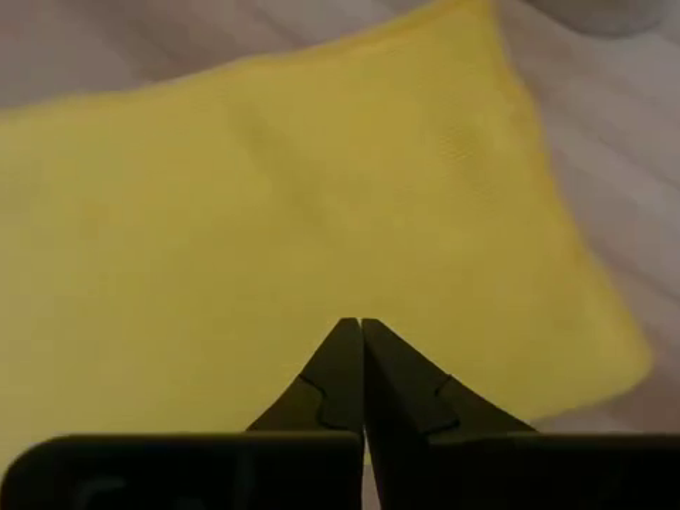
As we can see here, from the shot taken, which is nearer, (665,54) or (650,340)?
(650,340)

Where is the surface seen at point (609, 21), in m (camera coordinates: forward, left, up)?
(0.191, -0.110, 0.095)

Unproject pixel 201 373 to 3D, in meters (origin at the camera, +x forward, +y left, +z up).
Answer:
(0.149, 0.046, -0.039)

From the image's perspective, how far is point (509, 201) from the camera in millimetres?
169

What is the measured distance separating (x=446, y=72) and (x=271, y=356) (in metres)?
0.128

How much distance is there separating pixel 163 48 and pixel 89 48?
3.1cm

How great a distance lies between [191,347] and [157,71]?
11.3cm

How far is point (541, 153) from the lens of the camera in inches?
6.86

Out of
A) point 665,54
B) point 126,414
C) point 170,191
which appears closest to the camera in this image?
point 126,414

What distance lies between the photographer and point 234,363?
5.93 inches

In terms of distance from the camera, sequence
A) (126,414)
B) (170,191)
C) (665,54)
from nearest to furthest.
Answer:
1. (126,414)
2. (170,191)
3. (665,54)

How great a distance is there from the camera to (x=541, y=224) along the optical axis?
16.6 centimetres

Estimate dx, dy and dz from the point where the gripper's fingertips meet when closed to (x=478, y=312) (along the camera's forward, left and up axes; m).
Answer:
(0.047, -0.040, 0.000)

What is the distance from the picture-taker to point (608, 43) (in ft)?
0.622

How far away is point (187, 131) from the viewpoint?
17.6cm

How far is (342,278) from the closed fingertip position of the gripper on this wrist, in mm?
52

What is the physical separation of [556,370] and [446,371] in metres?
0.036

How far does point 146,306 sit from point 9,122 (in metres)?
0.098

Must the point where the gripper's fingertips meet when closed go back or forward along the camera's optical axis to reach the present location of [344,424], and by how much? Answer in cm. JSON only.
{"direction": "back", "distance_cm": 4.9}

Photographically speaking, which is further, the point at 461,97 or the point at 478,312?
the point at 461,97

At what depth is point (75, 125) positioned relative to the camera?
0.577 feet

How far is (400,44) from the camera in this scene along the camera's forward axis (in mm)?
187

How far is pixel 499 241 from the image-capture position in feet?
0.539

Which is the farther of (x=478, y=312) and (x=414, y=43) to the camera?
(x=414, y=43)

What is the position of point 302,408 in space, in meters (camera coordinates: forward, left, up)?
(0.064, 0.005, -0.021)

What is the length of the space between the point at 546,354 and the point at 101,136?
0.180 meters

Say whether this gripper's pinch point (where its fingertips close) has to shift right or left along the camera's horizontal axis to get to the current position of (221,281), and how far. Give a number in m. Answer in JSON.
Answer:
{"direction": "left", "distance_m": 0.047}
